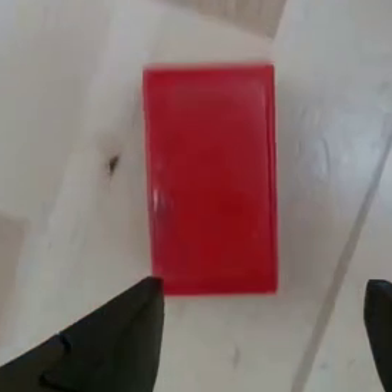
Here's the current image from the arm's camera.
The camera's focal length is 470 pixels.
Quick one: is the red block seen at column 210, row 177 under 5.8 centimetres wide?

Yep

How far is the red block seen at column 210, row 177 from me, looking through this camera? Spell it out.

Twelve centimetres

